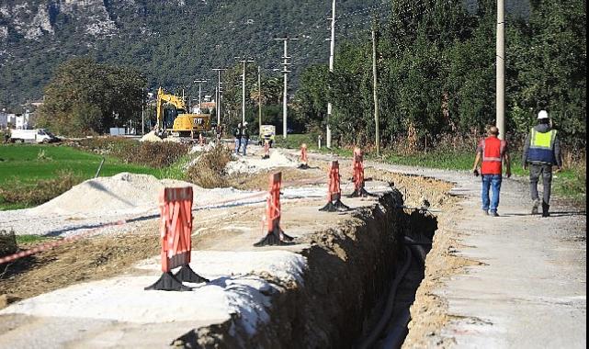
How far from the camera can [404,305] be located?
632 inches

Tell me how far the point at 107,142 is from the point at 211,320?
70.7 m

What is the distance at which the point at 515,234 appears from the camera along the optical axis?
15.2 m

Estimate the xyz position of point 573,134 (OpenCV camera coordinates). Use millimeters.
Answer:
(8470, -1212, 29672)

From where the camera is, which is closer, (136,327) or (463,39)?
(136,327)

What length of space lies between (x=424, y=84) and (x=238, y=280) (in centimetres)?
3796

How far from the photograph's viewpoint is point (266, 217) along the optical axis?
1297 centimetres

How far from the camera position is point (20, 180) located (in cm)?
3466

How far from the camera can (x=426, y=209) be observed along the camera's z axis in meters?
23.0

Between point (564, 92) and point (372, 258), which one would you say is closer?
point (372, 258)

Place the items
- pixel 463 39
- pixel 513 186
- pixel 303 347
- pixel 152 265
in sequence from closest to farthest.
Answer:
1. pixel 303 347
2. pixel 152 265
3. pixel 513 186
4. pixel 463 39

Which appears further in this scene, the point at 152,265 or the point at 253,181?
the point at 253,181

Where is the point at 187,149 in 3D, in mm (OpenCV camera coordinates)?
(-5732, -1359, 52625)

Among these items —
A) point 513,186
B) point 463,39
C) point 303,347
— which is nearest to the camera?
point 303,347

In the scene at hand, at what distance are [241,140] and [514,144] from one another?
14.8m

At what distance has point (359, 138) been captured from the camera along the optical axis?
5644 centimetres

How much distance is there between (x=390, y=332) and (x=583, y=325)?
515 centimetres

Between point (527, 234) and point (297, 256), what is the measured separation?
5.61 metres

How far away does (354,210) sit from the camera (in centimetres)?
1788

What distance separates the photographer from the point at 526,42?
34.0 meters

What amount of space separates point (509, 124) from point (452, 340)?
103ft

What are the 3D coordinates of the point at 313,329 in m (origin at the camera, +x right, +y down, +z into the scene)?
(0.19, 1.53, 9.68)

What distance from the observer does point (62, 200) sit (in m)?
23.4
